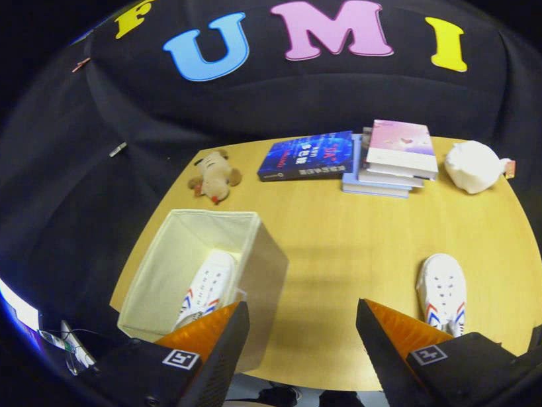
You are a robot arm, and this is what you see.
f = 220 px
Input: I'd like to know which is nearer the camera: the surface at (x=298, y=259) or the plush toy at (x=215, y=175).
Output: It's the surface at (x=298, y=259).
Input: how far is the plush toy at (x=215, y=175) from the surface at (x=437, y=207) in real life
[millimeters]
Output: It comes to 611 millimeters.
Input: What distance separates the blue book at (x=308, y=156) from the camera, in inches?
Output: Around 22.4 inches.
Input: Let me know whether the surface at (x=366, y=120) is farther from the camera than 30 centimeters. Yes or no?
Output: Yes.
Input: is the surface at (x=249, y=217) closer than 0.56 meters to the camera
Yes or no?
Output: Yes.
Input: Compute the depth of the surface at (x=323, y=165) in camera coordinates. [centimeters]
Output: It's about 51.6 centimeters away.
